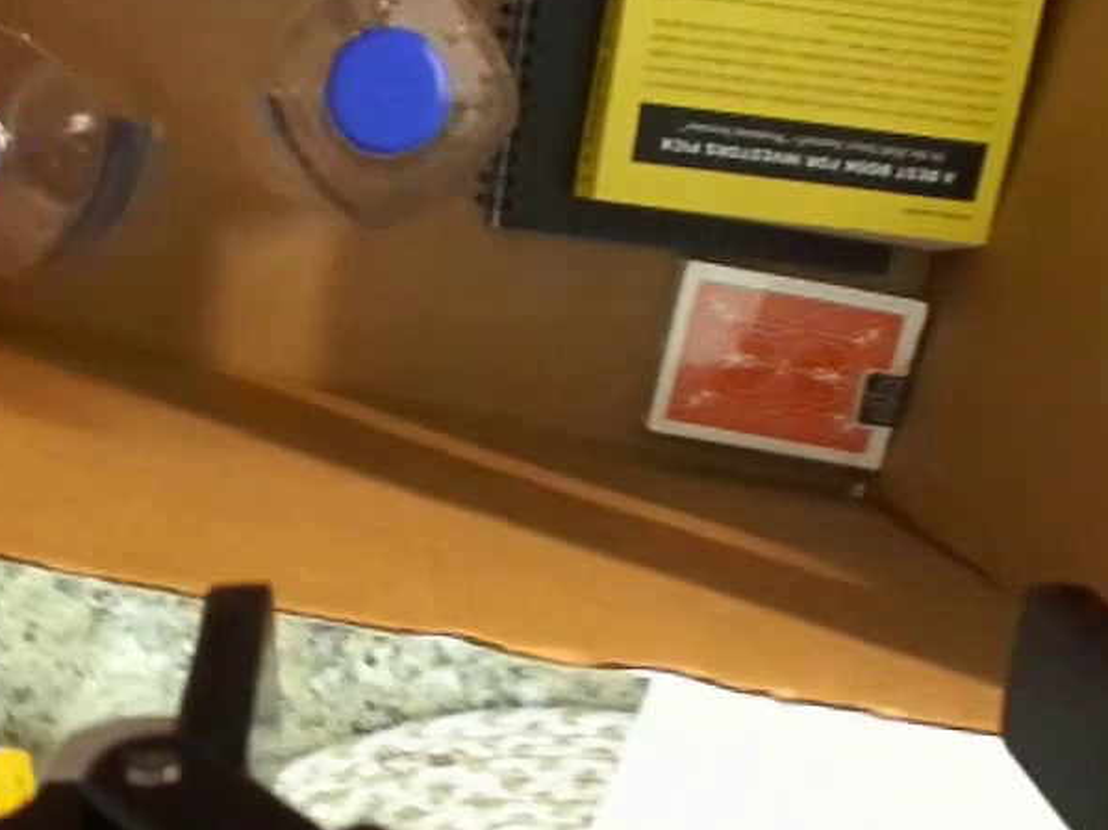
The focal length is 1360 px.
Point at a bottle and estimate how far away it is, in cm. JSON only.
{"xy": [28, 156], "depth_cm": 35.9}
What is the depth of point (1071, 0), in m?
0.44
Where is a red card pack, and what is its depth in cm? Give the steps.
Pixel: (788, 365)
Opposite edges: (663, 343), (905, 389)
Size in the image = √((905 − 663)² + (389 − 343)²) = 246 px
True size ≈ 9.4 cm
Distance from the camera = focal length × true size ÷ size in the image = 1360 × 9.4 ÷ 246 = 52.0 cm
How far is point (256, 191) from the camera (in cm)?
50.6
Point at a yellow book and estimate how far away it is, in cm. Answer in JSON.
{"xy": [834, 10], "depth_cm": 45.7}
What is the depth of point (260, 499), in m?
0.36
